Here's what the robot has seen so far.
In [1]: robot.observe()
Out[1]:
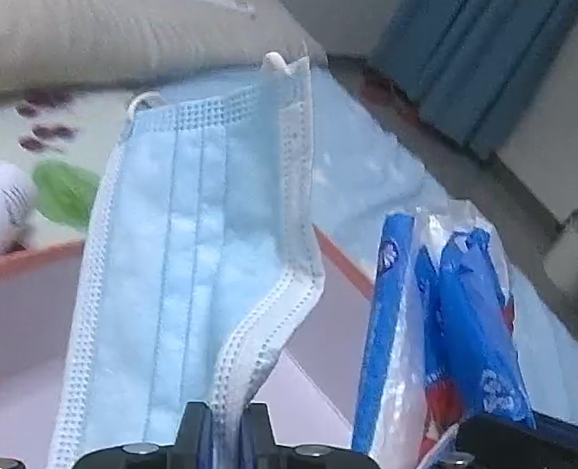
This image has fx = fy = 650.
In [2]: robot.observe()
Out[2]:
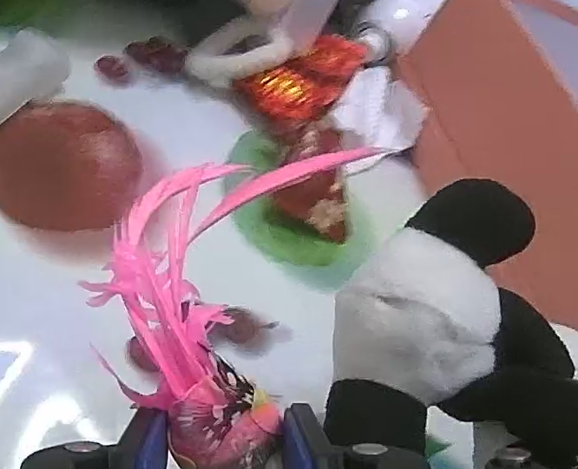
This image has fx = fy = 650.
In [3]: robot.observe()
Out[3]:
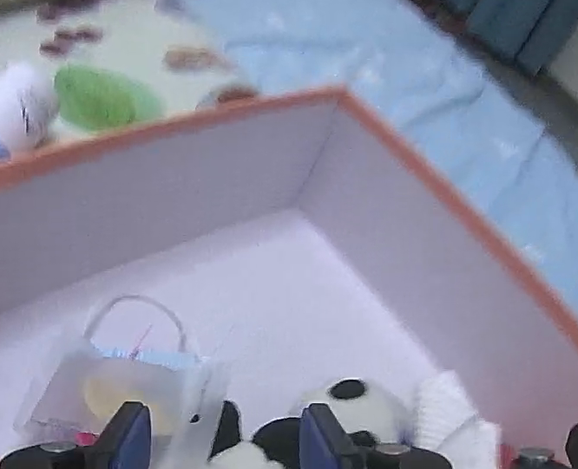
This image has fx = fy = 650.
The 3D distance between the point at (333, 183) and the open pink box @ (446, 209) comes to 0.10 meters.
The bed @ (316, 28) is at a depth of 0.73 meters.
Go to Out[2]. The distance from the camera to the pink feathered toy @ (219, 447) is 0.14 meters.
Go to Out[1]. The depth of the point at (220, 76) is 0.88 meters.
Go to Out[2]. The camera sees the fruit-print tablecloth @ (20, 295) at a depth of 0.25 meters.
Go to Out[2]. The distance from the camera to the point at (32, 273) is 0.26 meters.
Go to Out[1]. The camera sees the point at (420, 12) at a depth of 2.42 meters.
